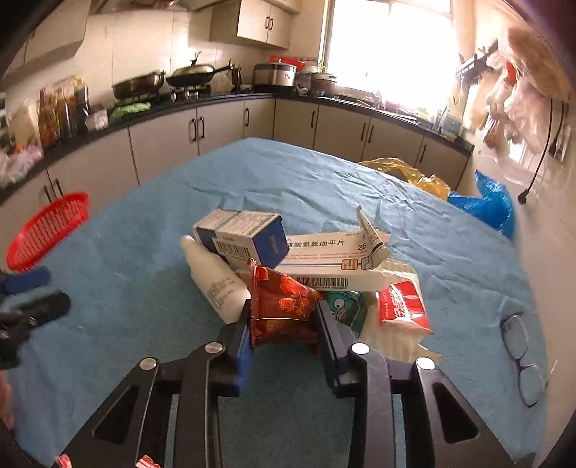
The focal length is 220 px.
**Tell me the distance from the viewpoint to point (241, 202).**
It's 0.276 metres away.

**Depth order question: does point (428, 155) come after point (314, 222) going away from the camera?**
Yep.

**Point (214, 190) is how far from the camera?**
Around 0.293 metres.

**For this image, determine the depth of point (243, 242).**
Estimated at 0.149 metres.

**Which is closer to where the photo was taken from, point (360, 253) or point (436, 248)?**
Point (360, 253) is in front.

